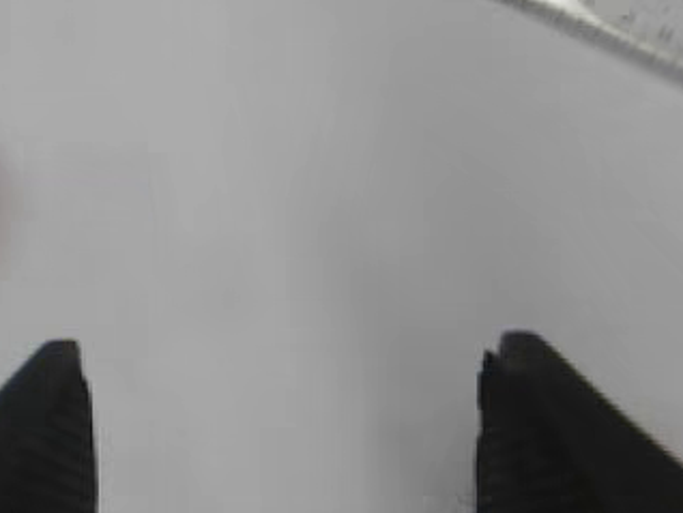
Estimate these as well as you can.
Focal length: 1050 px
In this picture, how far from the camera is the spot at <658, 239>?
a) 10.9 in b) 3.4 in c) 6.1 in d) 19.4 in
a
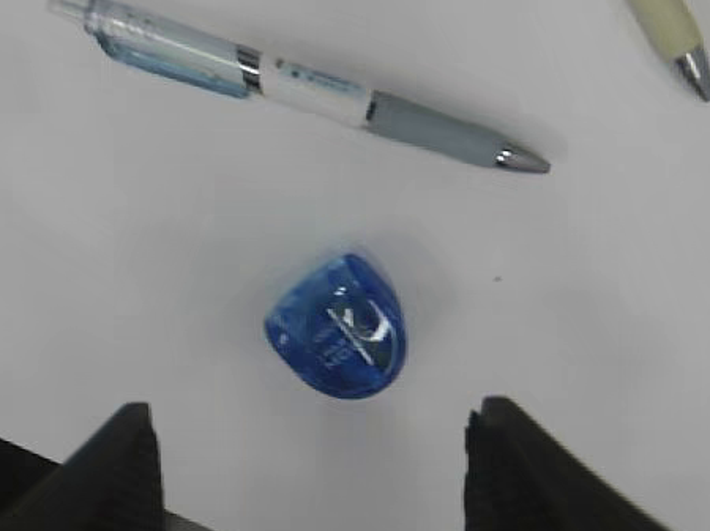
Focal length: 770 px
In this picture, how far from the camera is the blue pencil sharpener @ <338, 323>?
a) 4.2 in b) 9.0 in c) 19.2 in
b
